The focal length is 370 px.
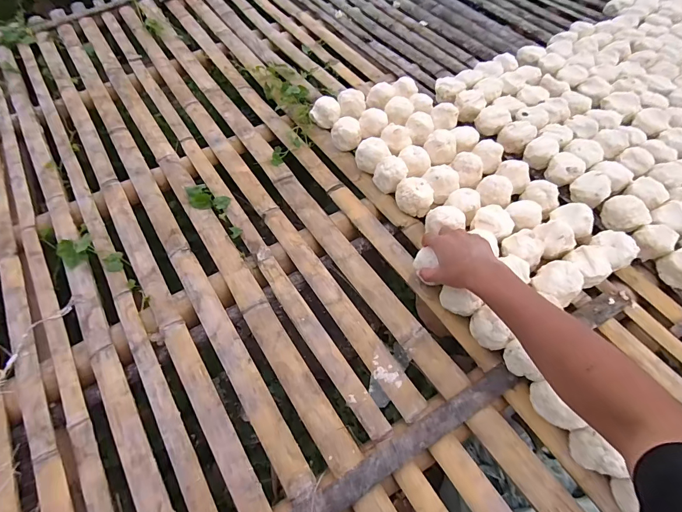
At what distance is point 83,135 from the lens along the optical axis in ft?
3.032

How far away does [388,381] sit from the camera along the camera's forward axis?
0.583 metres

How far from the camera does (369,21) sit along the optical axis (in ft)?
3.874

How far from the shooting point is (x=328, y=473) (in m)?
0.526

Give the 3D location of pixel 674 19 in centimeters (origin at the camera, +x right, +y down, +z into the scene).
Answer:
(93.5, -66.4, 106.2)

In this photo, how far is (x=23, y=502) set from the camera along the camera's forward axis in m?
0.493

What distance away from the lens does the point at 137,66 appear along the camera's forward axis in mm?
1086

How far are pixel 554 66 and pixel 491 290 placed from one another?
2.609 feet

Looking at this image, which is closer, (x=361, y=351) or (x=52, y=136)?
(x=361, y=351)

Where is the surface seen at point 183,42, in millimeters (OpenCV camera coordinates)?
(-492, -667, 1140)

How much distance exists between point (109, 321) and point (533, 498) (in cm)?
70.6

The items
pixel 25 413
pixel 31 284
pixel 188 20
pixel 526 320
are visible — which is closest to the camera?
pixel 526 320

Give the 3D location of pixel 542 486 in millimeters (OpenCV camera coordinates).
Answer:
(267, 306, 501)

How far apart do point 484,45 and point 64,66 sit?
1.244 meters

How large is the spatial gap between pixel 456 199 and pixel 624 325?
352 mm

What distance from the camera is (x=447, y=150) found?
805mm

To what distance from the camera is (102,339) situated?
62.0 centimetres

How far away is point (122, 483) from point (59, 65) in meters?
1.186

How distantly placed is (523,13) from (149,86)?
116.0 cm

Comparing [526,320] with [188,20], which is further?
[188,20]

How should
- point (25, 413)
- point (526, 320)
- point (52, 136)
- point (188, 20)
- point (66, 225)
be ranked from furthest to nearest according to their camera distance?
point (188, 20)
point (52, 136)
point (66, 225)
point (25, 413)
point (526, 320)

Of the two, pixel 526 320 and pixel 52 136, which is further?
pixel 52 136

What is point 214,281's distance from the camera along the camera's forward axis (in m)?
0.686
